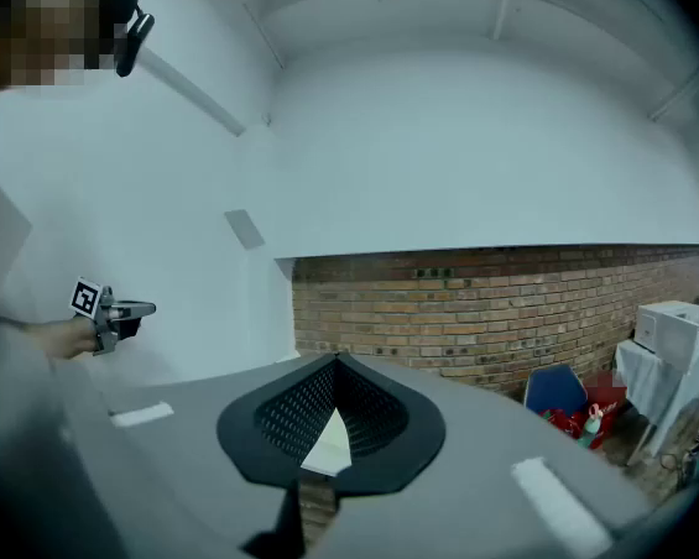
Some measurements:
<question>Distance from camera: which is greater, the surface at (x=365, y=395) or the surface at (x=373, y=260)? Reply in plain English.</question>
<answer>Checking the surface at (x=365, y=395) against the surface at (x=373, y=260), the farther from the camera turns out to be the surface at (x=373, y=260).</answer>
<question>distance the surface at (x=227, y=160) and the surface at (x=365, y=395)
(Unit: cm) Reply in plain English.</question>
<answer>Straight-line distance, the surface at (x=227, y=160) to the surface at (x=365, y=395): 112.9 cm.</answer>
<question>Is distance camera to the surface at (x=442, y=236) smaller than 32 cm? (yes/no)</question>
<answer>No.</answer>
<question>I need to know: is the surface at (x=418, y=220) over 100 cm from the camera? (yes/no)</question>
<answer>No.</answer>
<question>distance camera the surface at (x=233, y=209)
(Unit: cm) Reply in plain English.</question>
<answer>The depth of the surface at (x=233, y=209) is 74.2 cm.</answer>
